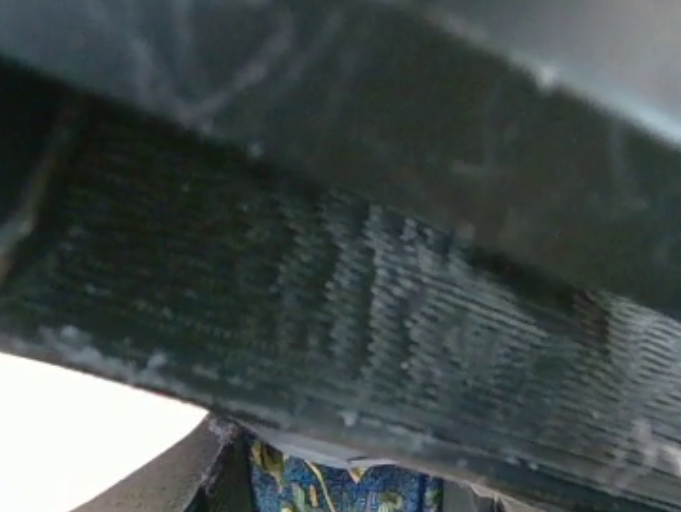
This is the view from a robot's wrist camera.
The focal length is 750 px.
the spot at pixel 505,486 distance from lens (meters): 0.06
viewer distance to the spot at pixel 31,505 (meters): 0.17
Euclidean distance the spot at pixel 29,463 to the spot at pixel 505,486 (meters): 0.14
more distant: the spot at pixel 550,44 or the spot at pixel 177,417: spot at pixel 177,417
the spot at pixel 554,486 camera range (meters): 0.05
